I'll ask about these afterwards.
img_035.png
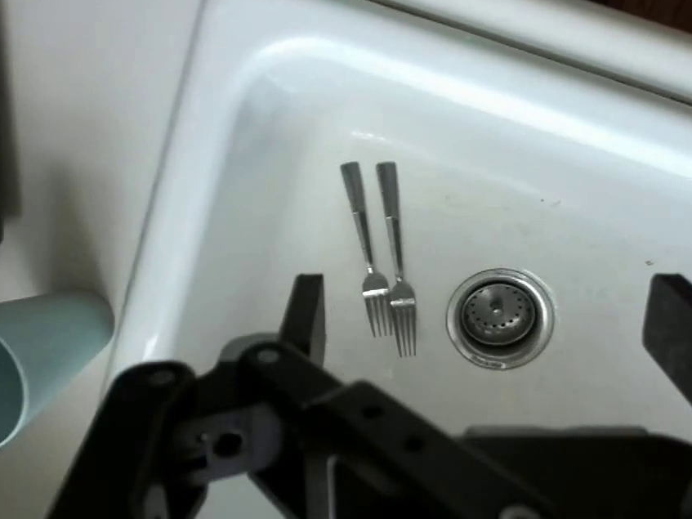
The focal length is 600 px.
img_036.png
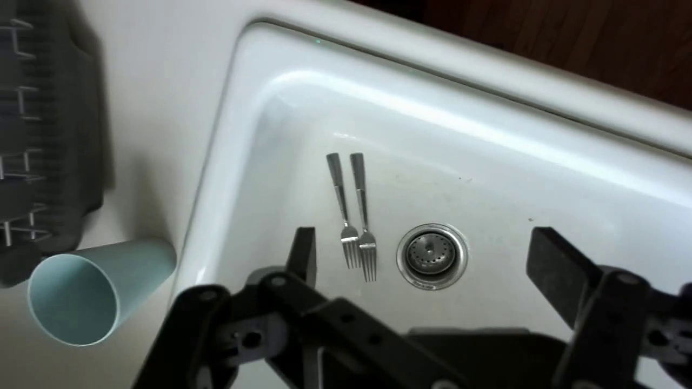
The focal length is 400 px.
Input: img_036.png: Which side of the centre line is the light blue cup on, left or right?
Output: left
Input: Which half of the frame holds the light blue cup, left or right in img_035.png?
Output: left
